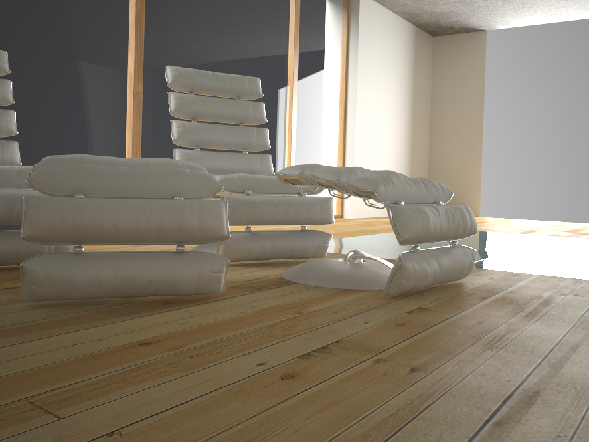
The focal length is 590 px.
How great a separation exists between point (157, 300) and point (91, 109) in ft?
7.96

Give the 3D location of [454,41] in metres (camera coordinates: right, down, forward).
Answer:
(2.16, -2.42, 7.80)

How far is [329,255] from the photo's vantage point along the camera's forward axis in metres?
3.00

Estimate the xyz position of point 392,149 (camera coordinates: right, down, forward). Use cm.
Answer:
(120, -87, 712)

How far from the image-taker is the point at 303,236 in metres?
2.68

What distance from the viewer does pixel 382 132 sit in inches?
271

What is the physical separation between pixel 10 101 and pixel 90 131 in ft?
3.13

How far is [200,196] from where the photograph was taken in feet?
6.06

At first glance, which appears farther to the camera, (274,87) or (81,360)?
(274,87)

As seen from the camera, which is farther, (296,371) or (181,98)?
(181,98)

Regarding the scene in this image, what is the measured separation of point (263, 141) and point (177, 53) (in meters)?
1.54

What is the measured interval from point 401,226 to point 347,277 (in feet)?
1.11

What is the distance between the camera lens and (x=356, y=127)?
250 inches

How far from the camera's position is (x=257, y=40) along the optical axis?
5122mm

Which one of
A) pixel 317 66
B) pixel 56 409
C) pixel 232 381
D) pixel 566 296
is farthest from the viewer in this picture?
pixel 317 66

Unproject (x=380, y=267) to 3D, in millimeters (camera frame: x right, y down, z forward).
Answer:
(321, 174, 2206)

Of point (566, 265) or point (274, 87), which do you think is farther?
point (274, 87)

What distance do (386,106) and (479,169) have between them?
5.55 ft

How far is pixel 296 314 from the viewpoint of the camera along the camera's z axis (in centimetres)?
164

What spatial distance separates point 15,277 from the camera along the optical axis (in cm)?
210

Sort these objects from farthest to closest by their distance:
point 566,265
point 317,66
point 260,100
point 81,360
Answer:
1. point 317,66
2. point 260,100
3. point 566,265
4. point 81,360

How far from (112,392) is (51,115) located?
9.74 feet

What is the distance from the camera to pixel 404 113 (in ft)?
24.1
